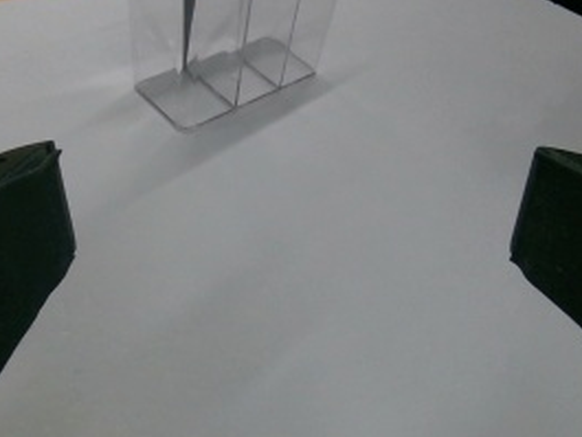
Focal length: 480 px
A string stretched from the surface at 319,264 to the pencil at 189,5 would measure 14.6 cm.
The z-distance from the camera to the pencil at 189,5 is 23.0 cm.
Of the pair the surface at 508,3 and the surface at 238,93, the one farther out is the surface at 508,3.
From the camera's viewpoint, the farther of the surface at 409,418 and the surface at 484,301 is the surface at 484,301.
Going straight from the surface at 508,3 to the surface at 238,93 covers 36.5 cm.
